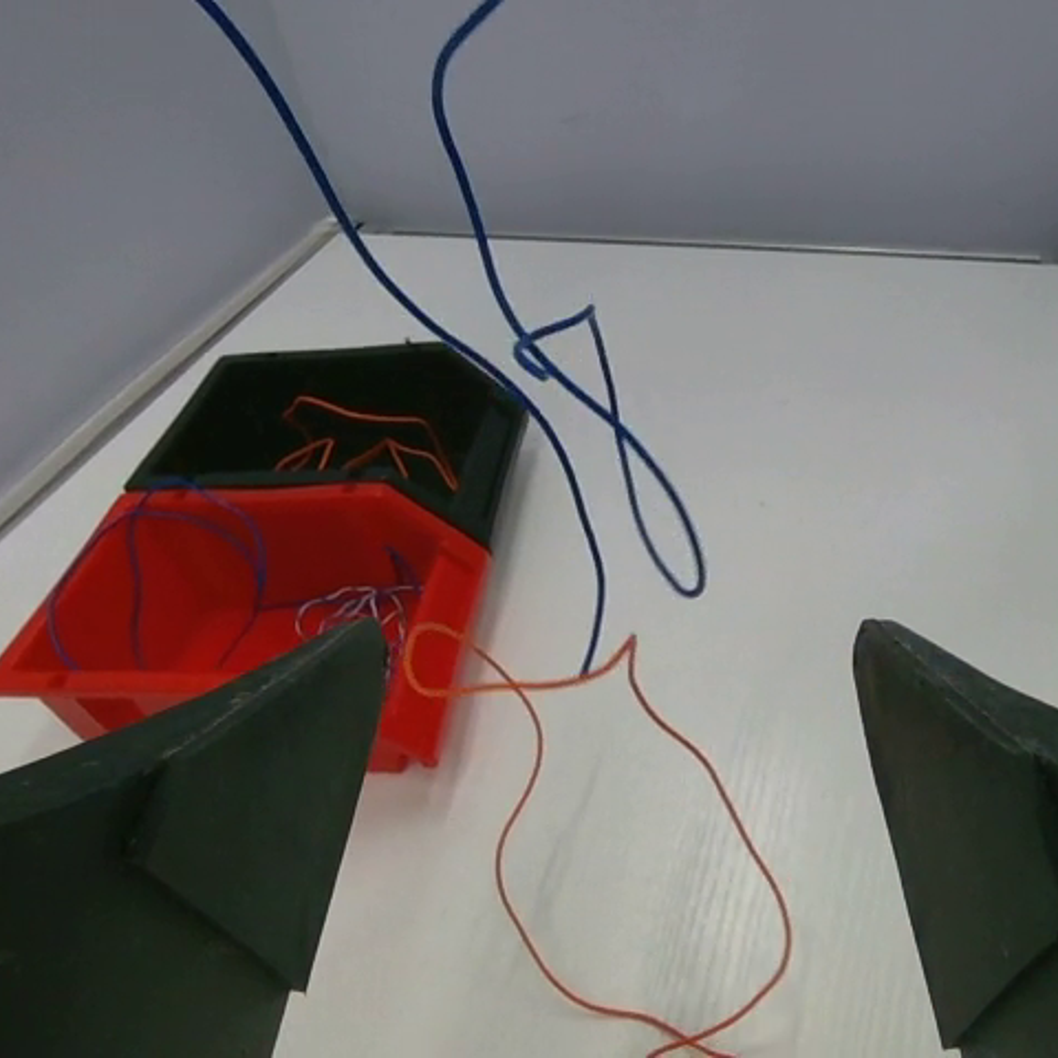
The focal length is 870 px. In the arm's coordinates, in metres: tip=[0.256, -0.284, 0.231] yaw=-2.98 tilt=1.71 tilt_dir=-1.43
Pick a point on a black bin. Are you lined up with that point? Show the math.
Black bin: pixel (256, 424)
Where the gripper would land if lowered vertically: (723, 1046)
Error right in the picture: about -0.255 m
Error up in the picture: about 0.329 m
Picture right, in the arm's axes = (cos(yaw), sin(yaw)) = (cos(-2.98), sin(-2.98)) = (-0.987, -0.161)
Picture up, in the arm's axes = (-sin(yaw), cos(yaw)) = (0.161, -0.987)
Move = error right * picture right + error up * picture up = -0.255 * (-0.987, -0.161) + 0.329 * (0.161, -0.987) = (0.305, -0.284) m
Goal = tip + move = (0.256, -0.284) + (0.305, -0.284) = (0.561, -0.568) m
Distance to move = sqrt(0.305^2 + (-0.284)^2) = 0.417 m
Lined up (within 0.02 m)? 0.417 >= 0.02, so no
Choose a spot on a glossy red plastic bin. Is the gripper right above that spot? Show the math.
Glossy red plastic bin: pixel (329, 534)
Where the gripper would land if lowered vertically: (723, 1046)
Error right in the picture: about -0.173 m
Error up in the picture: about 0.212 m
Picture right, in the arm's axes = (cos(yaw), sin(yaw)) = (cos(-2.98), sin(-2.98)) = (-0.987, -0.161)
Picture up, in the arm's axes = (-sin(yaw), cos(yaw)) = (0.161, -0.987)
Move = error right * picture right + error up * picture up = -0.173 * (-0.987, -0.161) + 0.212 * (0.161, -0.987) = (0.205, -0.181) m
Goal = tip + move = (0.256, -0.284) + (0.205, -0.181) = (0.461, -0.465) m
Distance to move = sqrt(0.205^2 + (-0.181)^2) = 0.273 m
Lined up (within 0.02 m)? 0.273 >= 0.02, so no
